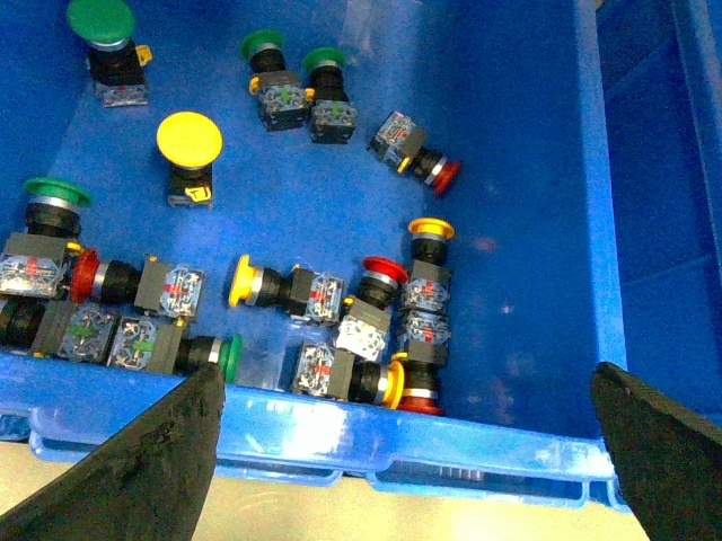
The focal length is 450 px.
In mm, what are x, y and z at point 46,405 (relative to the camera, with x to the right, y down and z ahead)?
(-103, 42, 146)

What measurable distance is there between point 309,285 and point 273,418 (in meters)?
0.17

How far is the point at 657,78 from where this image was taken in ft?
1.03

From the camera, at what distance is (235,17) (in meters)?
0.41

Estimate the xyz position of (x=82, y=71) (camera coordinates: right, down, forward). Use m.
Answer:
(-0.213, -0.158, 0.342)

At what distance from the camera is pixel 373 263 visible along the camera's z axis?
0.35 metres

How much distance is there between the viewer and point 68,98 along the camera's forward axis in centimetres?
32.9

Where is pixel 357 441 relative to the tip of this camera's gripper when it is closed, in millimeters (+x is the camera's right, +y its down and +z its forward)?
(-10, 40, 66)

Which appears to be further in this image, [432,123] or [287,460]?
[432,123]

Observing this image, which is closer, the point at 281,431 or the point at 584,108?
the point at 281,431

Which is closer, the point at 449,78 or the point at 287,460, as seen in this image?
the point at 287,460

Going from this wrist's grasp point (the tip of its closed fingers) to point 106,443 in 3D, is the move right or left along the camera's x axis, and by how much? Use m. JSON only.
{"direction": "left", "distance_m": 0.050}

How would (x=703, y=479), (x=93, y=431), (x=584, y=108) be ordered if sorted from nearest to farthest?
(x=703, y=479) → (x=93, y=431) → (x=584, y=108)

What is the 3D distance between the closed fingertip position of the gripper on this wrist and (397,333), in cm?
24.7

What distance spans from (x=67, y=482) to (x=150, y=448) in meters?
0.01

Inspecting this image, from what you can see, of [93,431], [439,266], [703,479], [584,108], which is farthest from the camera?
[439,266]

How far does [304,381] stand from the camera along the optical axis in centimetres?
29.9

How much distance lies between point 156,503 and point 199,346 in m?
0.23

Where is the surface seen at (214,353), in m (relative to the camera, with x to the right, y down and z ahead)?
(-0.092, 0.048, 0.286)

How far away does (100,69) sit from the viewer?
0.33 meters

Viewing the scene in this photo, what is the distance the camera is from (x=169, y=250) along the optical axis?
12.73 inches

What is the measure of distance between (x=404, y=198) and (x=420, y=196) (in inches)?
0.64

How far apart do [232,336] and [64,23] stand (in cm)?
24.5

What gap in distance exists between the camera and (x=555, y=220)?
26.1 cm

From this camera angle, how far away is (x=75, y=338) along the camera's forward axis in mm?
261

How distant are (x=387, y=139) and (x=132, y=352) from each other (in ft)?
0.87

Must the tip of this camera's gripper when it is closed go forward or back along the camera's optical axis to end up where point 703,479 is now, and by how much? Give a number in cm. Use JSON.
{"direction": "back", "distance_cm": 3.2}
